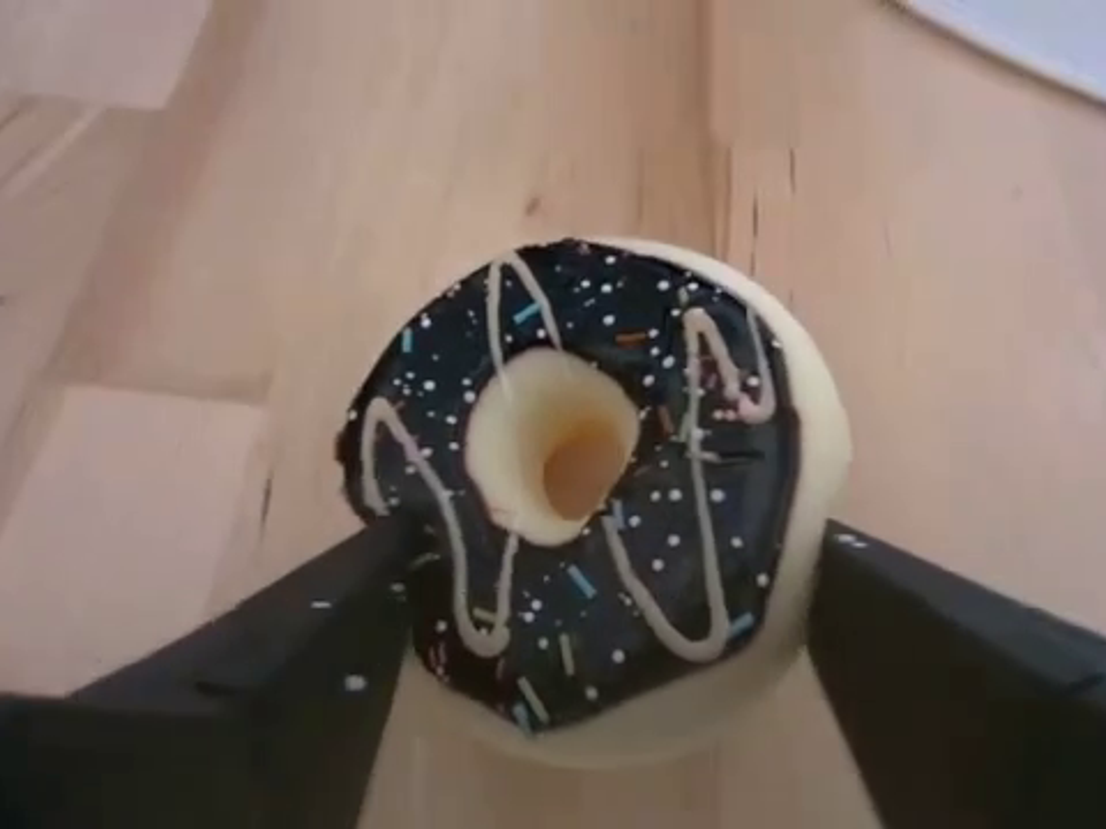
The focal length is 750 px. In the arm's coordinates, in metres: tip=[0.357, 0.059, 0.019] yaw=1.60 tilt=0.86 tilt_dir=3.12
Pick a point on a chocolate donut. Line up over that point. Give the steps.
Chocolate donut: pixel (593, 415)
Where the gripper would land: (611, 547)
Offset right in the image: about -0.004 m
Offset up in the image: about 0.015 m
Image right, in the arm's axes = (cos(yaw), sin(yaw)) = (cos(1.60), sin(1.60)) = (-0.029, 1.000)
Image up, in the arm's axes = (-sin(yaw), cos(yaw)) = (-1.000, -0.029)
Move = offset right * image right + offset up * image up = -0.004 * (-0.029, 1.000) + 0.015 * (-1.000, -0.029) = (-0.015, -0.004) m
New position = tip + move = (0.357, 0.059) + (-0.015, -0.004) = (0.342, 0.055) m
Length of the move = sqrt((-0.015)^2 + (-0.004)^2) = 0.016 m
Lined up already (within 0.02 m)? 0.016 < 0.02, so yes
